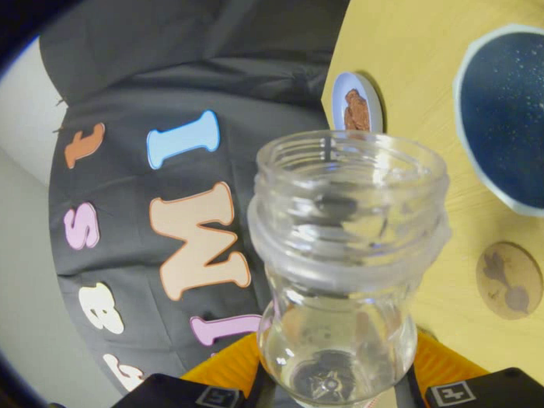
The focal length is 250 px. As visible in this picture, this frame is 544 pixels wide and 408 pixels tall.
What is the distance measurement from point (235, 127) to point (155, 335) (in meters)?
0.857

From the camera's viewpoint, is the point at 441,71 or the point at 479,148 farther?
the point at 441,71

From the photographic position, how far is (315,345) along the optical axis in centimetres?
7.8

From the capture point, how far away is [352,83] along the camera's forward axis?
0.375 m

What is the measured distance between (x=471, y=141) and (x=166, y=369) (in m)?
1.097

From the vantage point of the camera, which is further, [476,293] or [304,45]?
[304,45]

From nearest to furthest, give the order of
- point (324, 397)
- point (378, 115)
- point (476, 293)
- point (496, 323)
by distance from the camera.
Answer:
point (324, 397) < point (496, 323) < point (476, 293) < point (378, 115)

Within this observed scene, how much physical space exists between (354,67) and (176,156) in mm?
634

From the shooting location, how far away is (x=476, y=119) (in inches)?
2.88

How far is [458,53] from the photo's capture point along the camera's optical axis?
5.46 inches

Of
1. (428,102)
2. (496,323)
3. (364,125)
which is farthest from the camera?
(364,125)

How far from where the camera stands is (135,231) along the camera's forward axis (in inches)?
31.34

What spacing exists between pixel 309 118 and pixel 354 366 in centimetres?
78.1

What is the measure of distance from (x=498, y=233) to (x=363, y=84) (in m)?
0.309

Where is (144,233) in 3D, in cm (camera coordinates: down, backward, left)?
(9.9, -78.9, 44.4)

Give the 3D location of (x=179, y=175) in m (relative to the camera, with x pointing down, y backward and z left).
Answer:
(-0.111, -0.800, 0.307)

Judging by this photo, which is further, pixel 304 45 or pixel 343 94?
pixel 304 45

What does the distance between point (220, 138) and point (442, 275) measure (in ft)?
2.453

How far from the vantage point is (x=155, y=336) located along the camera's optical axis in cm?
73.5

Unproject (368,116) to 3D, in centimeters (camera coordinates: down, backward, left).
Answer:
(-15.5, -34.2, -13.6)

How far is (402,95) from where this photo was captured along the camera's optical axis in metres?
0.270

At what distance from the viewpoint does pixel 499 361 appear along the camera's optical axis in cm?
12.9

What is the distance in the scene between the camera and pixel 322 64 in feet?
2.519
